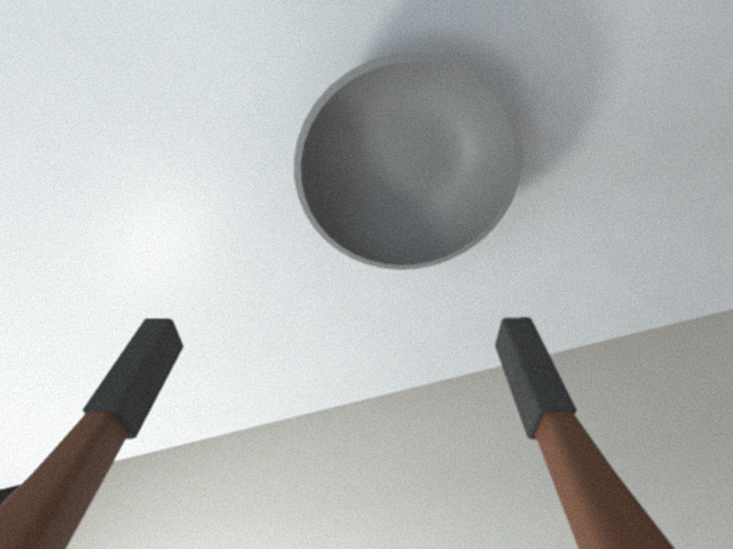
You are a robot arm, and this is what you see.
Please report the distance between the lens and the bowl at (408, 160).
approx. 0.188 m

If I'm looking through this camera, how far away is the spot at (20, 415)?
approx. 0.340 m

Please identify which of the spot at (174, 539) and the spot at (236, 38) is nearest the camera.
the spot at (236, 38)

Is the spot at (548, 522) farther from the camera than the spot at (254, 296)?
yes

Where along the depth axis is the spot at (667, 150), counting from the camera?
approx. 0.186 m

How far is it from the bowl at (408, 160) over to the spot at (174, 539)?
approx. 0.578 m

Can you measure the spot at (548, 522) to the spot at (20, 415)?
approx. 0.483 m

